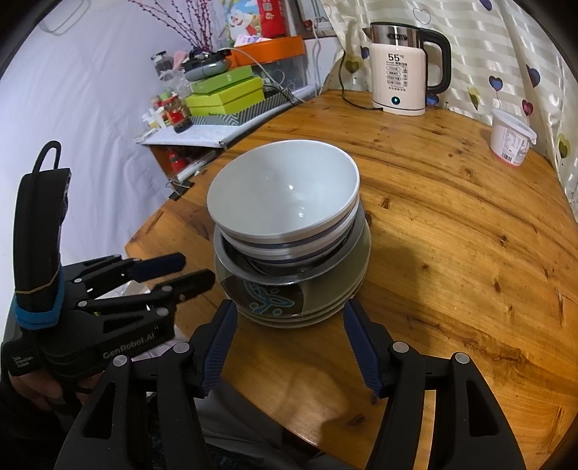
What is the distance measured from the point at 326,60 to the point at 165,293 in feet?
2.827

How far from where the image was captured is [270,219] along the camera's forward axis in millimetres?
195

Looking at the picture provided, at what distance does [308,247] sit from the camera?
134 mm

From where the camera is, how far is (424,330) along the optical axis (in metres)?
0.157

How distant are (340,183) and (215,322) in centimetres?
13.2

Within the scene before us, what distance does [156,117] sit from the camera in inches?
30.73

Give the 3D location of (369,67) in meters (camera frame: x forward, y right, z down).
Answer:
(0.485, 0.248, -0.547)

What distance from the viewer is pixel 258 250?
138 mm

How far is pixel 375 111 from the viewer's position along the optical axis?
0.434 m

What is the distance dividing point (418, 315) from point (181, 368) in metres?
0.187

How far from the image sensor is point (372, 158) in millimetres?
315

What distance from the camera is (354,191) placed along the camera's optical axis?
131 millimetres

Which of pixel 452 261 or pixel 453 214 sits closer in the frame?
pixel 452 261

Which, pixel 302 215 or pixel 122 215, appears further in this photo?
pixel 122 215

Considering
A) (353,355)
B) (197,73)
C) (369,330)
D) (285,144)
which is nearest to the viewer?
(369,330)

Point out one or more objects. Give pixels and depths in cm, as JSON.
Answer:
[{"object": "grey-rimmed metal dish", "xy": [289, 276], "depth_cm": 14.9}]

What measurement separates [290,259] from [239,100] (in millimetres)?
574

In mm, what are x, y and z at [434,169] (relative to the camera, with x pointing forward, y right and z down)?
(275, 226, -118)
